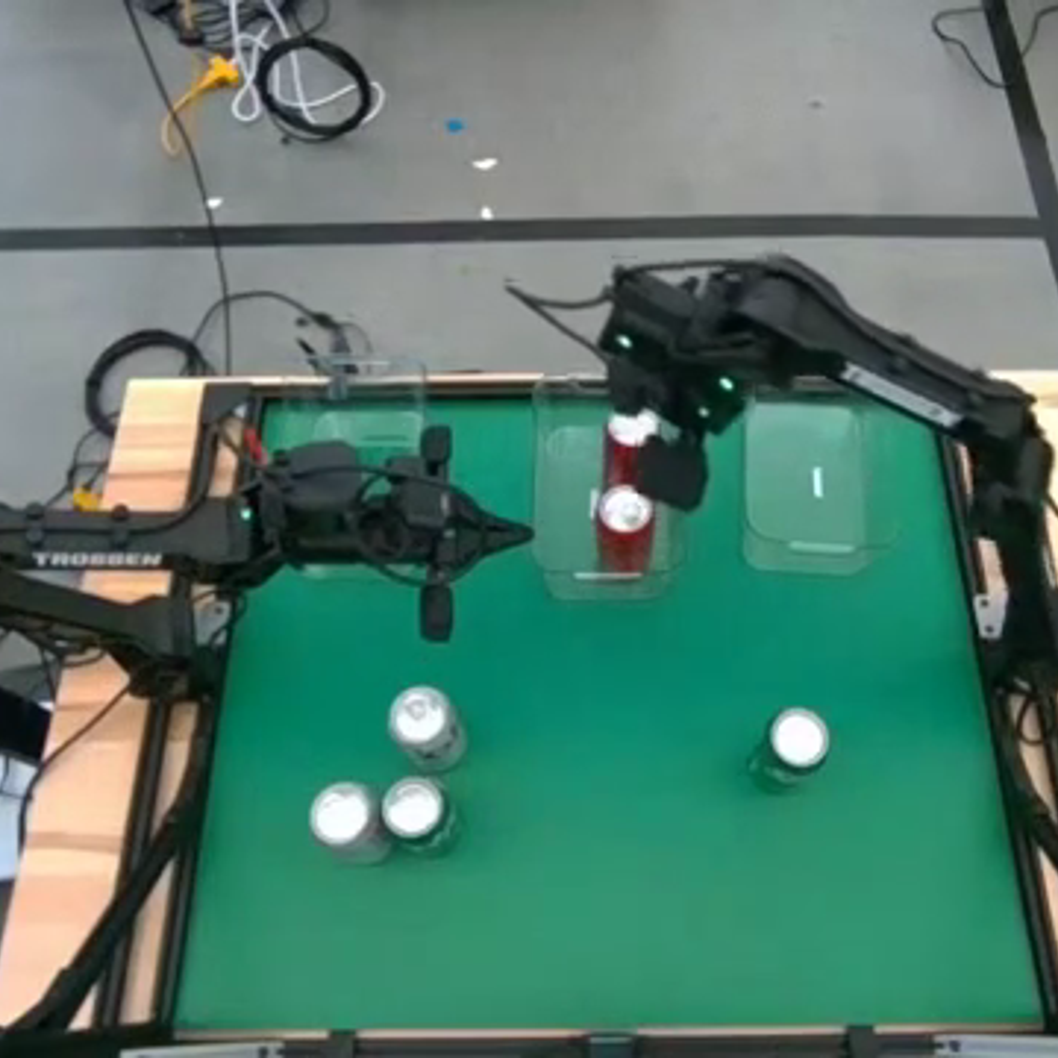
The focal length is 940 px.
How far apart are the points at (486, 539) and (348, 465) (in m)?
0.147
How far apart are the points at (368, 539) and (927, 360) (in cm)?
46.3
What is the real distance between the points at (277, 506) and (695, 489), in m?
0.339
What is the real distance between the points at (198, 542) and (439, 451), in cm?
21.2
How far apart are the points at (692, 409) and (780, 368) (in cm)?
11.9
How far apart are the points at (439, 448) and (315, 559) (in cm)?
14.3
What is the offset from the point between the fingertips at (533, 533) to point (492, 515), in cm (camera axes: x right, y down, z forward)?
-3.6, -1.6, -1.4
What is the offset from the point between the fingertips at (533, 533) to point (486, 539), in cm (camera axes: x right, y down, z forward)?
-4.0, 0.5, -2.4
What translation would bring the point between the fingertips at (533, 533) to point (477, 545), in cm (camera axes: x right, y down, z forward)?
-4.7, 1.0, -3.0
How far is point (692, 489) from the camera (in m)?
0.787
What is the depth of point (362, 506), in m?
0.802
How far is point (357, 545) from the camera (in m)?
0.795
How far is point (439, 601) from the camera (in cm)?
78.2
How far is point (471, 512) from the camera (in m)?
0.825
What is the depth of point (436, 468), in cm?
84.9
